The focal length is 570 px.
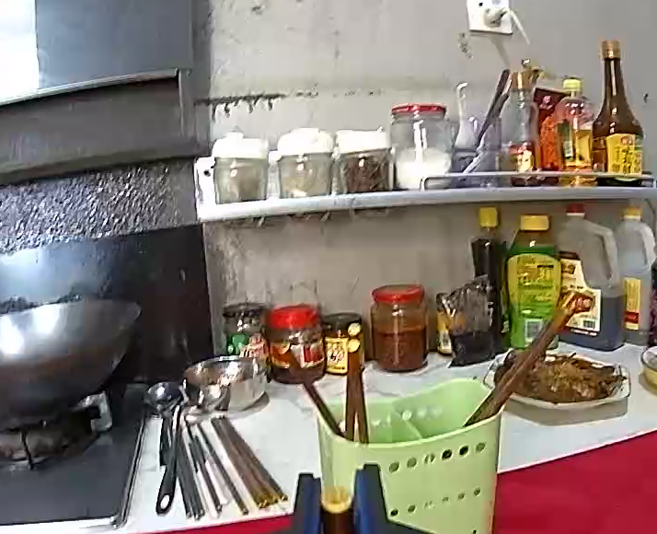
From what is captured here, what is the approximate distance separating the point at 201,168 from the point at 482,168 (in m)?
0.436

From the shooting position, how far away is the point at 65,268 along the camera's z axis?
0.850 meters

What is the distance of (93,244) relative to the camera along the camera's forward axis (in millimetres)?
856

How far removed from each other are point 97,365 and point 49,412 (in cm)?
8.5

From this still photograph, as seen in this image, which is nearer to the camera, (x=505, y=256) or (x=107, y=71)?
(x=107, y=71)

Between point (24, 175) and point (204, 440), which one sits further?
point (24, 175)

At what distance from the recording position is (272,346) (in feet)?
2.888

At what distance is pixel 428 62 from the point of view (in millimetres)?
932

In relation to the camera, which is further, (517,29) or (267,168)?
(517,29)

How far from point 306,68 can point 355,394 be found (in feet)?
2.247

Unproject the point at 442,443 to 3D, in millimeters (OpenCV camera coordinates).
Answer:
(84, 127, 395)

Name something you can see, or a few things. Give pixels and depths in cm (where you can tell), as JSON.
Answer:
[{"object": "wok", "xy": [30, 353]}, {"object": "green perforated utensil holder", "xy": [419, 472], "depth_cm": 39.4}]

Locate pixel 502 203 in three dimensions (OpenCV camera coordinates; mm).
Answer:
(305, -119, 968)

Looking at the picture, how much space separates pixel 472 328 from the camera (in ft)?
3.062

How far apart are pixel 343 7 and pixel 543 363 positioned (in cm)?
65.5

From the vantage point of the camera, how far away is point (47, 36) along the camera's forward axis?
742mm

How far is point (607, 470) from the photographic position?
531mm

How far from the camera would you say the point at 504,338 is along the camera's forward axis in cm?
98.0
